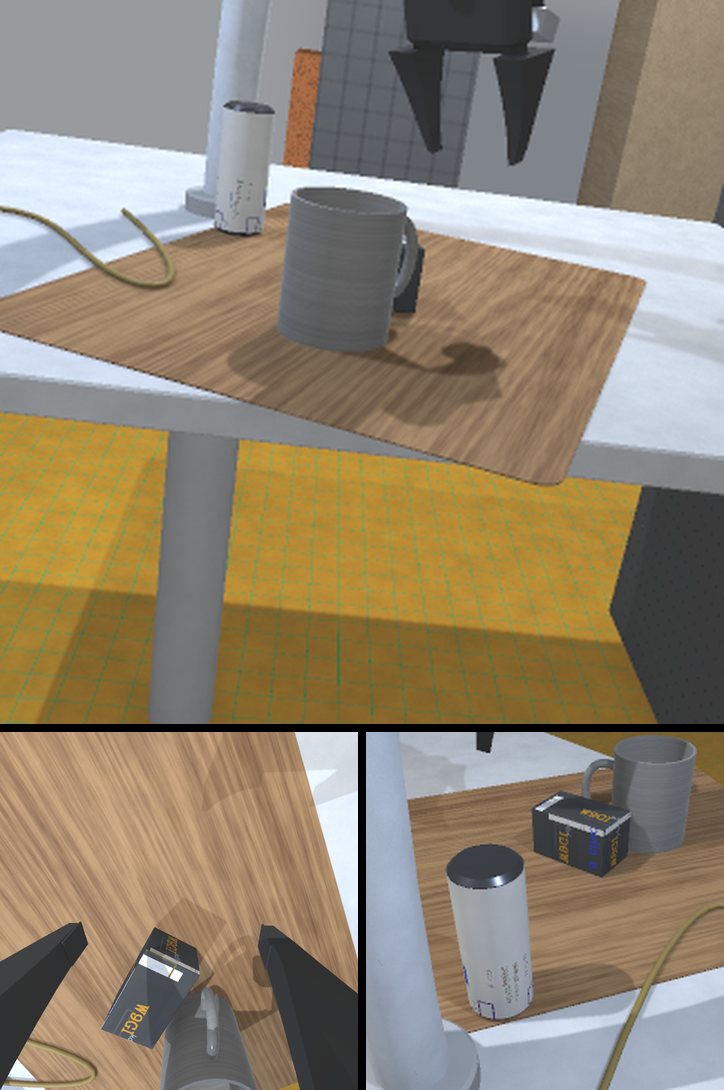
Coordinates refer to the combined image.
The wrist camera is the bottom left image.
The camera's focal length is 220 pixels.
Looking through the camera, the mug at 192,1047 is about 201 millimetres away.
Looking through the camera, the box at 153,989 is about 206 millimetres away.
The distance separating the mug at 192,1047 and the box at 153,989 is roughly 63 millimetres.
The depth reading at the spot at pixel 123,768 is 210 millimetres.
